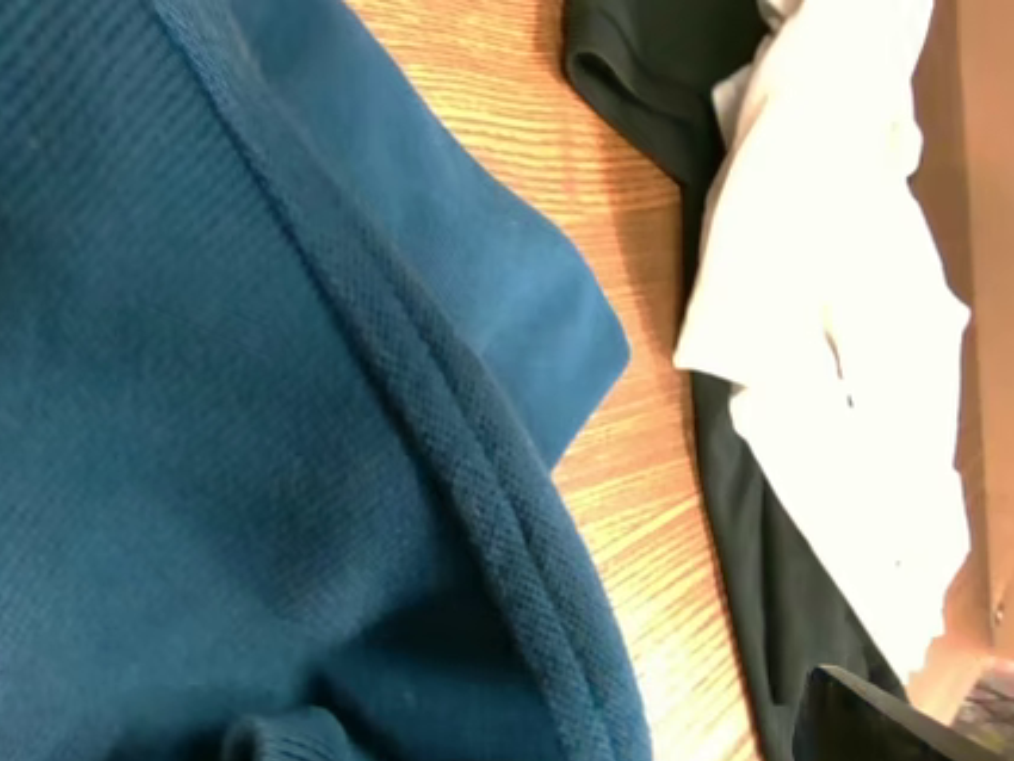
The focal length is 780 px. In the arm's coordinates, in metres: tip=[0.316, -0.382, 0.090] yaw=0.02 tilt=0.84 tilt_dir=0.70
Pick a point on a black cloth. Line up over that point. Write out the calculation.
Black cloth: pixel (652, 48)
Spot straight below the gripper: (341, 674)
Gap right in the picture ~ 0.182 m
Gap up in the picture ~ 0.180 m
Picture right, in the arm's axes = (cos(yaw), sin(yaw)) = (cos(0.02), sin(0.02)) = (1.000, 0.020)
Picture up, in the arm's axes = (-sin(yaw), cos(yaw)) = (-0.020, 1.000)
Move = gap right * picture right + gap up * picture up = 0.182 * (1.000, 0.020) + 0.180 * (-0.020, 1.000) = (0.178, 0.184) m
New position = tip + move = (0.316, -0.382) + (0.178, 0.184) = (0.494, -0.198) m
Length of the move = sqrt(0.178**2 + 0.184**2) = 0.256 m
Lined up before the move (within 0.02 m)? 0.256 >= 0.02, so no
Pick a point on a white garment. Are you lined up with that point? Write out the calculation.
White garment: pixel (826, 318)
Spot straight below the gripper: (341, 674)
Gap right in the picture ~ 0.272 m
Gap up in the picture ~ 0.090 m
Picture right, in the arm's axes = (cos(yaw), sin(yaw)) = (cos(0.02), sin(0.02)) = (1.000, 0.020)
Picture up, in the arm's axes = (-sin(yaw), cos(yaw)) = (-0.020, 1.000)
Move = gap right * picture right + gap up * picture up = 0.272 * (1.000, 0.020) + 0.090 * (-0.020, 1.000) = (0.270, 0.095) m
New position = tip + move = (0.316, -0.382) + (0.270, 0.095) = (0.586, -0.287) m
Length of the move = sqrt(0.270**2 + 0.095**2) = 0.286 m
Lined up (within 0.02 m)? 0.286 >= 0.02, so no
